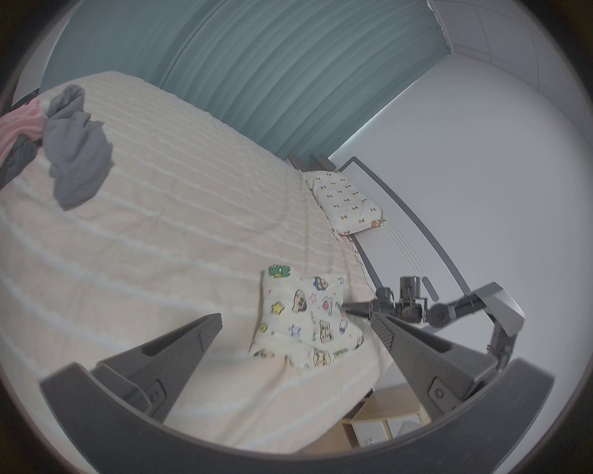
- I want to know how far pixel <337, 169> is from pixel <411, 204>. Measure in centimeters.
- roughly 81.1cm
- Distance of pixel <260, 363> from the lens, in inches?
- roughly 9.0in
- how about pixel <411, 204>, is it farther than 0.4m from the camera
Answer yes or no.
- yes
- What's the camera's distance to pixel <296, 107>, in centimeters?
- roughly 115.8cm
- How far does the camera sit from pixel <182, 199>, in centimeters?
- roughly 32.2cm
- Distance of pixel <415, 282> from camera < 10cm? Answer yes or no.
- no
